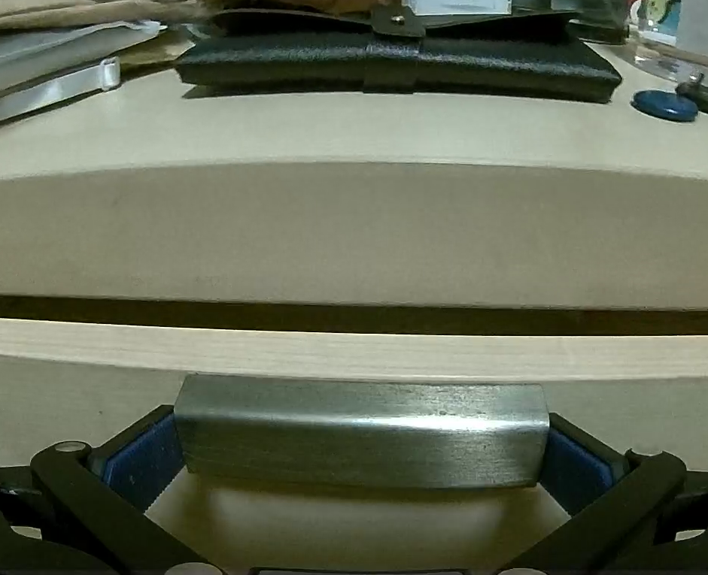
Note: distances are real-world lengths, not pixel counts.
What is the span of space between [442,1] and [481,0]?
0.78 inches

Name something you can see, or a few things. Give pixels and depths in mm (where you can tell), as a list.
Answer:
- nightstand (337, 222): 154 mm
- drawer (352, 349)
- metal handle (360, 432): 116 mm

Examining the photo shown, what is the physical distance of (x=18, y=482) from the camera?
82mm

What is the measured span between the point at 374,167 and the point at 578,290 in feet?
0.23

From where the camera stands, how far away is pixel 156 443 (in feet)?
0.38

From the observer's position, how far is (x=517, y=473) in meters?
0.12

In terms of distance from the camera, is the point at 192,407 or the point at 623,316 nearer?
the point at 192,407

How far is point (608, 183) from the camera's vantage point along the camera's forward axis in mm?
140

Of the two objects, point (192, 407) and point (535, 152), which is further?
point (535, 152)

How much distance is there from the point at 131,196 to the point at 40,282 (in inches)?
2.17

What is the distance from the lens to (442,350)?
136 millimetres

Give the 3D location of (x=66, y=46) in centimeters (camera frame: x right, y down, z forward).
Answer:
(-12.5, -10.4, 20.3)

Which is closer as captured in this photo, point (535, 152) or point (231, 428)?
point (231, 428)

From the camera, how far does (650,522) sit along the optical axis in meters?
0.07

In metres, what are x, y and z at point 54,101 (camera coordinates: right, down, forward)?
(-0.132, -0.082, 0.212)

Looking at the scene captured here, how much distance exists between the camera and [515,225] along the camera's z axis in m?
0.15

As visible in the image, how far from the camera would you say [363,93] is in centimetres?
19.1

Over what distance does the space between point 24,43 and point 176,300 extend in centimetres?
13.4
